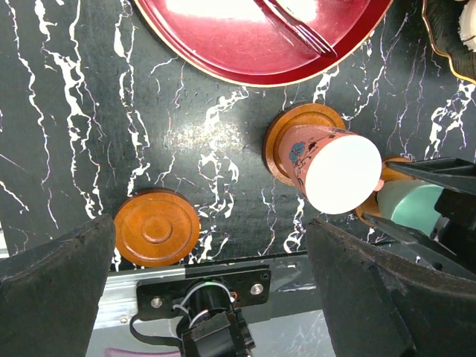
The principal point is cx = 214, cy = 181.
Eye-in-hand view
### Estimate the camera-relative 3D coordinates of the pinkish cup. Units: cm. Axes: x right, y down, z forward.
[10.8, -2.2, 29.9]

